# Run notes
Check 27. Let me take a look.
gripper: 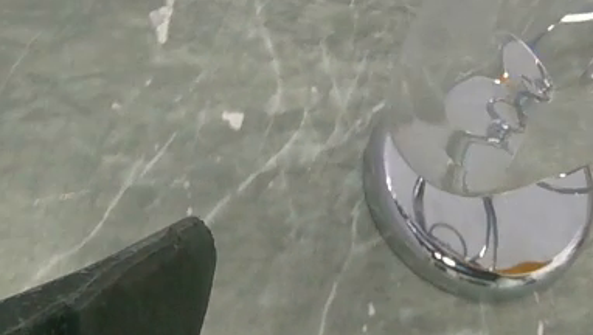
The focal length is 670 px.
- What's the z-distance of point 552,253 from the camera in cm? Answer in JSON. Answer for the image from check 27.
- {"estimate_cm": 37.4}
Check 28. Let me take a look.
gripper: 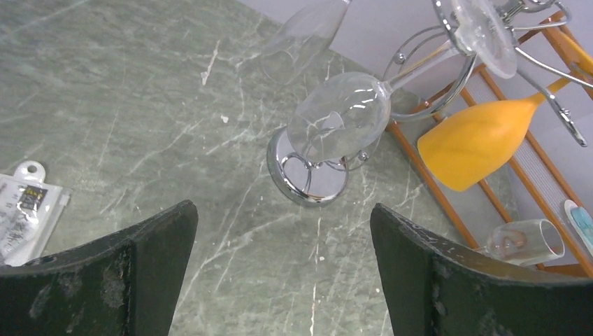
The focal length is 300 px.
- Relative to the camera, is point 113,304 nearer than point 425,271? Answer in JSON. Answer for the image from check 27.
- {"estimate": true}
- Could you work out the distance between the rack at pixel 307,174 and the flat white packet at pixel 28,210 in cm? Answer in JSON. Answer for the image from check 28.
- {"estimate_cm": 34.3}
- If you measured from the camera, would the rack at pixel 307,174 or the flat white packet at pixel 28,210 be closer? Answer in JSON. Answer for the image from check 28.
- {"estimate": "flat white packet"}
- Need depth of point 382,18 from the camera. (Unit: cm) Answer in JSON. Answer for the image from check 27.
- {"estimate_cm": 45.3}
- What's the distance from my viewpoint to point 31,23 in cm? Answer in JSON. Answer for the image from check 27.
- {"estimate_cm": 41.2}
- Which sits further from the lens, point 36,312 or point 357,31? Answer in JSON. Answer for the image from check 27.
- {"estimate": "point 357,31"}
